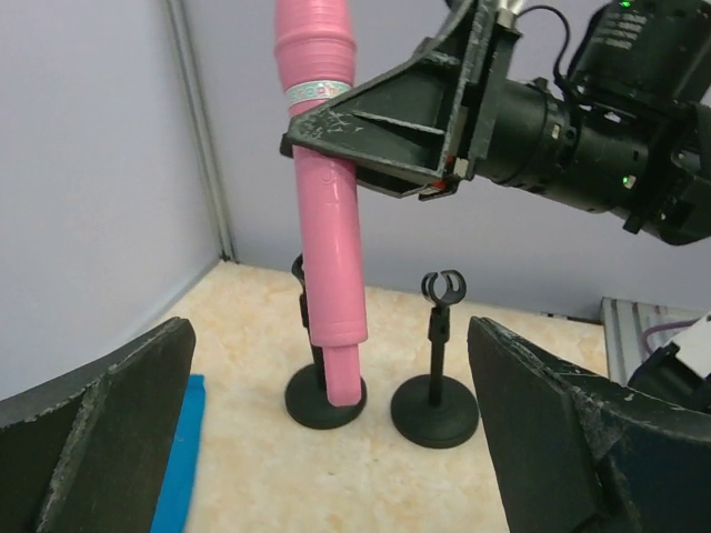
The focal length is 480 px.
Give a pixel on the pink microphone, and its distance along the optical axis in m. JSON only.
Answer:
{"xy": [328, 200], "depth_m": 0.251}

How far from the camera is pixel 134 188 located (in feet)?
2.555

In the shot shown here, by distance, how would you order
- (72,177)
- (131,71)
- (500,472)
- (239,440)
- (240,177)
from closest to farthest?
(500,472)
(239,440)
(72,177)
(131,71)
(240,177)

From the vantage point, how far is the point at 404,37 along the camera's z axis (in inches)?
27.48

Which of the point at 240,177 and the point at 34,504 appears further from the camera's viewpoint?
the point at 240,177

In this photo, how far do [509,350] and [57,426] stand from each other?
97mm

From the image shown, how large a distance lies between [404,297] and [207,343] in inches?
13.56

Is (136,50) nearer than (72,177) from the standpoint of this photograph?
No

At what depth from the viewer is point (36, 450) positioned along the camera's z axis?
6.7cm

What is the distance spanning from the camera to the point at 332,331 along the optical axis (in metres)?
0.257

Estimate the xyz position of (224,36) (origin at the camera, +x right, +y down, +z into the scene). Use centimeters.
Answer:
(-21.9, -38.7, 79.0)

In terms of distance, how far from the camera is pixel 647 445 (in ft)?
0.225

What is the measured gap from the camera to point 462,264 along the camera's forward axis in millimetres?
864

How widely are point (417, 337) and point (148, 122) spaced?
0.568 meters

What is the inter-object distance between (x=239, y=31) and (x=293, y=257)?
0.428 metres

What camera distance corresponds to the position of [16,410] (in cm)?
7.4

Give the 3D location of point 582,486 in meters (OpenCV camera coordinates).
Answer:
(0.039, 0.038, 0.084)

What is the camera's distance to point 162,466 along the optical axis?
122 millimetres
